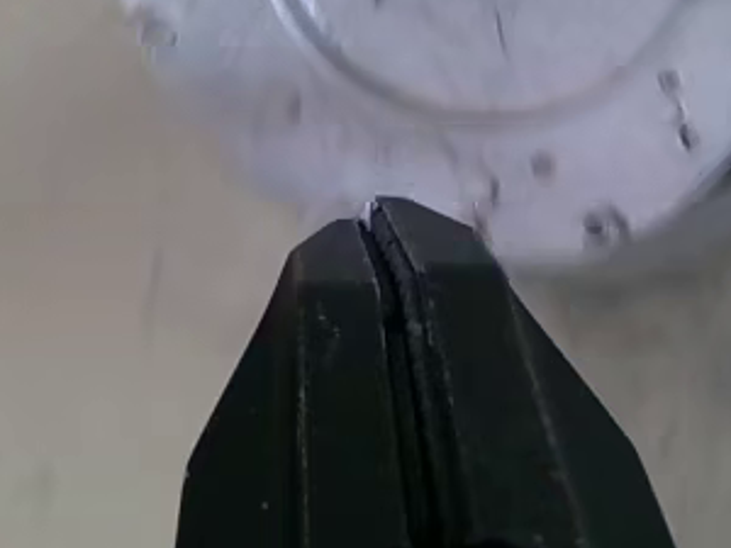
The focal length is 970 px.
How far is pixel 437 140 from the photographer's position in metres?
0.10

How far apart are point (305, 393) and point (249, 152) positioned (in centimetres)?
4.5

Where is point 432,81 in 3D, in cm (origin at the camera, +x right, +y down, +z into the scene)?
(0.7, -2.1, 10.5)

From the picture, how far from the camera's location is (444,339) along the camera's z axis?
71 millimetres

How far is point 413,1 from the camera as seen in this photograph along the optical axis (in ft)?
0.34

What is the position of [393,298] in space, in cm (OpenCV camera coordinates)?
(0.2, 0.2, 7.8)

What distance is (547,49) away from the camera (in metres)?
0.11

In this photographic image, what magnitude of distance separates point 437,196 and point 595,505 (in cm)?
4.9

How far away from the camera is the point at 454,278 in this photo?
7.7 centimetres

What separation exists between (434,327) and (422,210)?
0.02m

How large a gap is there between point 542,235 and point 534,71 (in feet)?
0.06

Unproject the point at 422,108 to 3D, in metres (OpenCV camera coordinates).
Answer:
(0.006, -0.018, 0.105)

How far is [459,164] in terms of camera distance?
10.6 cm

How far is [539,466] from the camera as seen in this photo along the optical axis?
0.06 meters

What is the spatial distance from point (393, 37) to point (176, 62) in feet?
0.08

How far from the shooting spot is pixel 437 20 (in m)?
0.10

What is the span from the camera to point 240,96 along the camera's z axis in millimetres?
103
